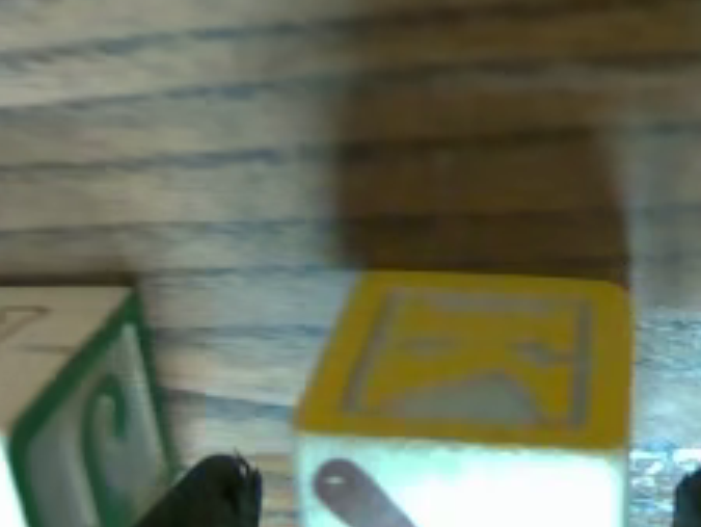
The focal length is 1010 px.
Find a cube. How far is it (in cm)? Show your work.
Pixel: (465, 397)
Endpoints: (298, 481), (624, 493)
Apparent size = √((624 - 298)² + (493 - 481)²) = 326 px
Actual size ≈ 2.9 cm
Depth = focal length × actual size / apparent size = 1010 × 2.9 / 326 = 9.0 cm
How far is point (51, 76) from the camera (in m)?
0.11
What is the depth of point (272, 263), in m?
0.12
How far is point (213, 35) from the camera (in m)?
0.11
